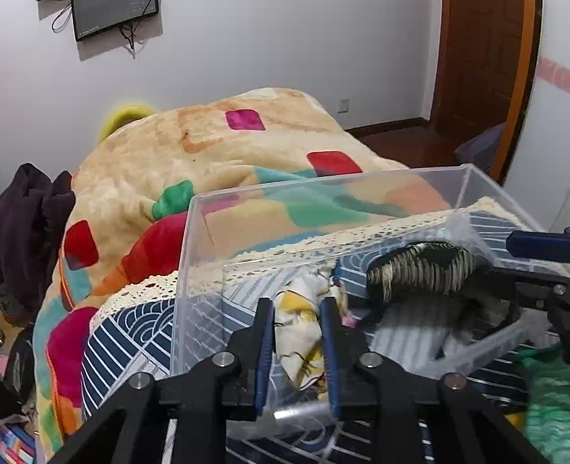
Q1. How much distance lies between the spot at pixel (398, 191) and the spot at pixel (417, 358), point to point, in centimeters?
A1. 14cm

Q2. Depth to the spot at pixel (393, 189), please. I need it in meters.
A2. 0.23m

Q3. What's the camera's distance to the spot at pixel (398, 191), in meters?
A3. 0.24m

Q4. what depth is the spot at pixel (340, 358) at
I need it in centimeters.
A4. 8cm

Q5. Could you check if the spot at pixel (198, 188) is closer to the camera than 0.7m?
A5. Yes

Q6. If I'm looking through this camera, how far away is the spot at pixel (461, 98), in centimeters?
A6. 159cm

